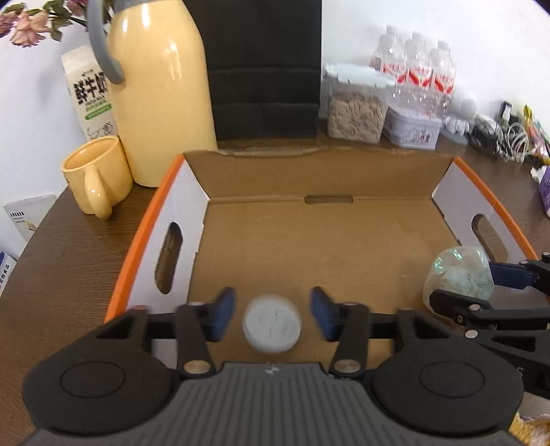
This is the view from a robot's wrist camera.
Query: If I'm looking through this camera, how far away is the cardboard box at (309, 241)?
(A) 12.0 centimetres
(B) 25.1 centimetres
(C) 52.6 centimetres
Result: B
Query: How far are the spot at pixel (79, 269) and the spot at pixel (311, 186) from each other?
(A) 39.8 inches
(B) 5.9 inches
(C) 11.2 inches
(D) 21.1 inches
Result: C
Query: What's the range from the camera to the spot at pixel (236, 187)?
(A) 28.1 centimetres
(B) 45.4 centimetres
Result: A
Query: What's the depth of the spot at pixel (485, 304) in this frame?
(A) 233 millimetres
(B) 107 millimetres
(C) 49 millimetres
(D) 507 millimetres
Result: B
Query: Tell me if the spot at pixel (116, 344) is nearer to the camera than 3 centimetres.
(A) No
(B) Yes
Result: A
